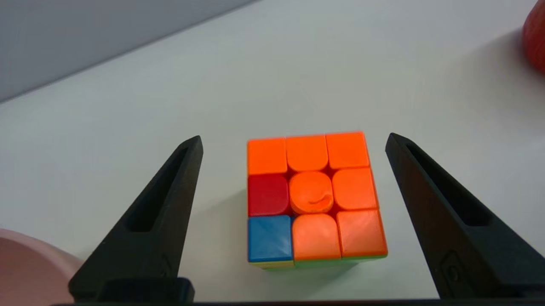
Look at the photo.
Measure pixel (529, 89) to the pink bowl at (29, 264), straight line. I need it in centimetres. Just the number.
32.8
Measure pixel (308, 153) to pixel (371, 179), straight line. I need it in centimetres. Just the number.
3.2
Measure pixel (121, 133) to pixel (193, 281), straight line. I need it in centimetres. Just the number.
12.9
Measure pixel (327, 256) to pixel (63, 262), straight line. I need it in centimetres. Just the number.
9.9
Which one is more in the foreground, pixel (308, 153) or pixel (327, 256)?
pixel (327, 256)
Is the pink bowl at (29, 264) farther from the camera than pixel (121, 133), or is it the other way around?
pixel (121, 133)
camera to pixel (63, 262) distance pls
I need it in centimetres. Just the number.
9.7
